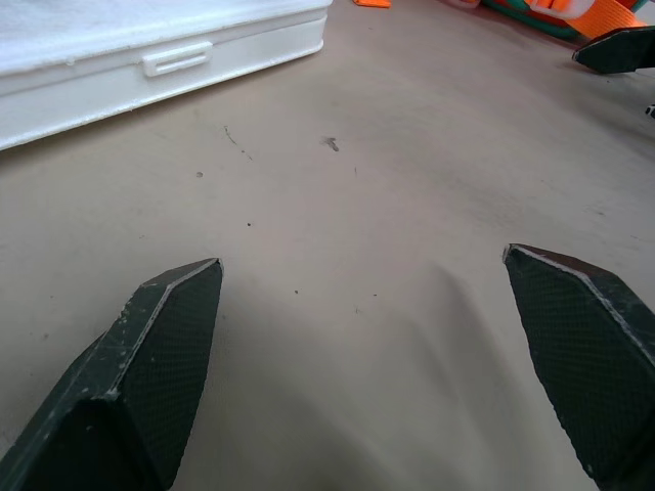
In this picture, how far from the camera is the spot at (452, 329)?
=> Around 12.1 centimeters.
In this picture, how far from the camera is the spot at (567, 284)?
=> Around 7.5 centimeters.
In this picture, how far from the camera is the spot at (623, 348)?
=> Around 6.1 centimeters.
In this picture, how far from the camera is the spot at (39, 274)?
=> Around 10.7 centimeters.
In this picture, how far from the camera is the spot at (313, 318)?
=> Around 11.4 centimeters.
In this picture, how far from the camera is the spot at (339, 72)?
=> Around 21.1 centimeters.
